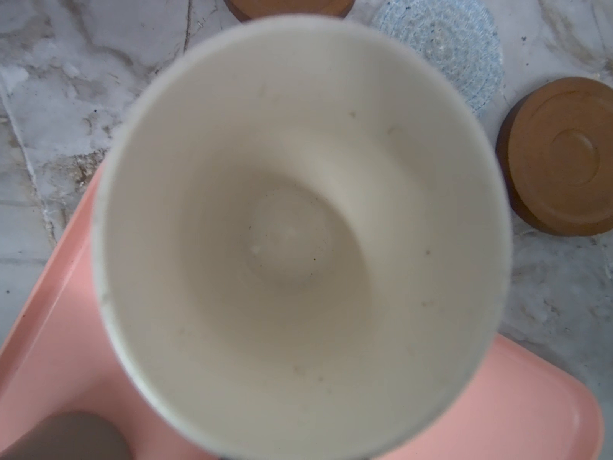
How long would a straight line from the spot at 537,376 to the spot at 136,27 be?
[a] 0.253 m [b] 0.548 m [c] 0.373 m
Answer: c
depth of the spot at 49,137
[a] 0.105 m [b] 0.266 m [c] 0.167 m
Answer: c
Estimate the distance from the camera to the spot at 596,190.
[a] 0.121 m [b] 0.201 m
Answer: b
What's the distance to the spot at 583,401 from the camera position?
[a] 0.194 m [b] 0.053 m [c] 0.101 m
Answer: a
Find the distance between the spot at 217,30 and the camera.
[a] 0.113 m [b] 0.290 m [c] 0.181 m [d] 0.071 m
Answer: c
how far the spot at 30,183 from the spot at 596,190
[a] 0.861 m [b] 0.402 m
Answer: b
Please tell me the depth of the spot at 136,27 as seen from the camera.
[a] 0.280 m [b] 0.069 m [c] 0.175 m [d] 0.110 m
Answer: c
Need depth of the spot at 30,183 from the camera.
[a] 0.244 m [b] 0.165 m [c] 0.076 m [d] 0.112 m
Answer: b
